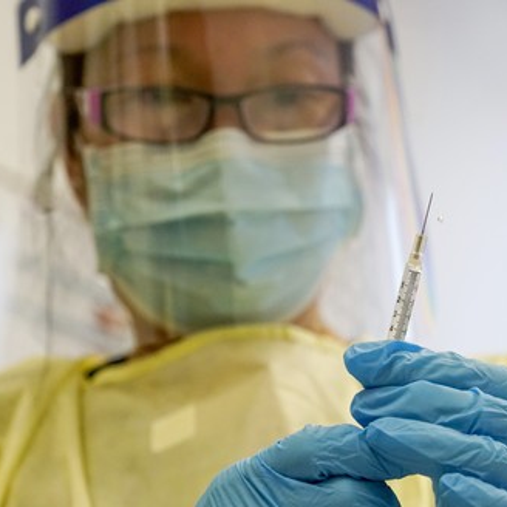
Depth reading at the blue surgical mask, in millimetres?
764 mm.
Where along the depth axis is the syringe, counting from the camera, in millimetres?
595 mm.
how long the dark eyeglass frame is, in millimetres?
139 mm.
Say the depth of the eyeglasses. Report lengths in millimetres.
771 mm.
